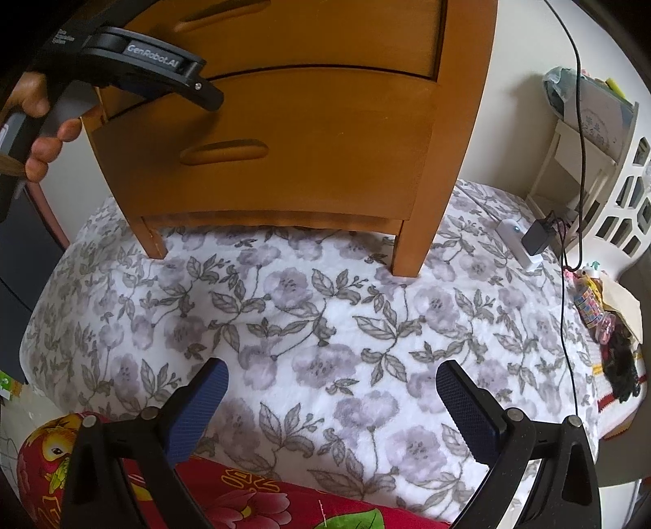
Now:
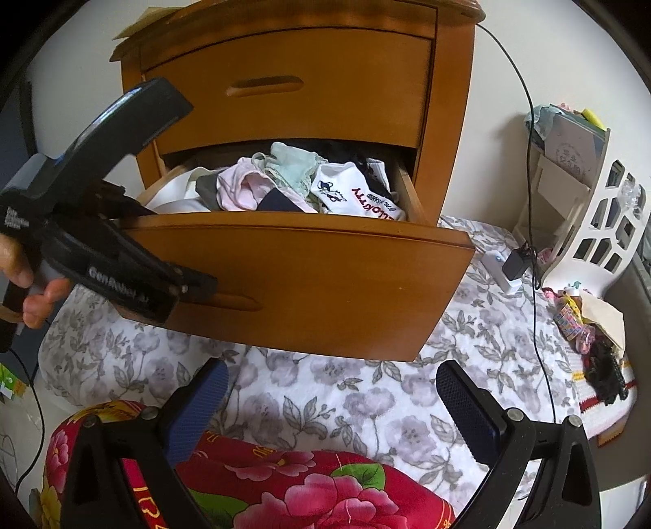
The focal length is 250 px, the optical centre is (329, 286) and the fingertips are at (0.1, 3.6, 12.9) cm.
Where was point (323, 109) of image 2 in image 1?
[297, 30]
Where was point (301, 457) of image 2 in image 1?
[273, 504]
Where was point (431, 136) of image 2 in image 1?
[448, 69]
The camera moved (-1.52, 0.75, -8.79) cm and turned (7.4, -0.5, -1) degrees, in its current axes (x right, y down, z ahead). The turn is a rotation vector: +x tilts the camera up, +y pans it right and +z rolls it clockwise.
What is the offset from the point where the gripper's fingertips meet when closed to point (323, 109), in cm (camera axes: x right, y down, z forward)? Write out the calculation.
In image 1: (297, 30)
Lens distortion: too large to triangulate
Estimated depth ≈ 23.8 cm
Right of the camera ≈ -0.8 cm
Down from the camera ≈ -20.7 cm
Offset = (right, down, depth) - fingertips = (-0.8, -20.7, 23.8) - (0.1, 3.6, 12.9) = (-0.9, -24.3, 10.9) cm
Would closing now pinch that exact spot? no
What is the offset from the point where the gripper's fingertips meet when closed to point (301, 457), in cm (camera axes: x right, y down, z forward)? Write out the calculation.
In image 1: (273, 504)
Lens distortion: too large to triangulate
Estimated depth ≈ 18.2 cm
Right of the camera ≈ -2.5 cm
Down from the camera ≈ 15.0 cm
Offset = (right, down, depth) - fingertips = (-2.5, 15.0, 18.2) - (0.1, 3.6, 12.9) = (-2.6, 11.4, 5.3) cm
Would closing now pinch that exact spot? no
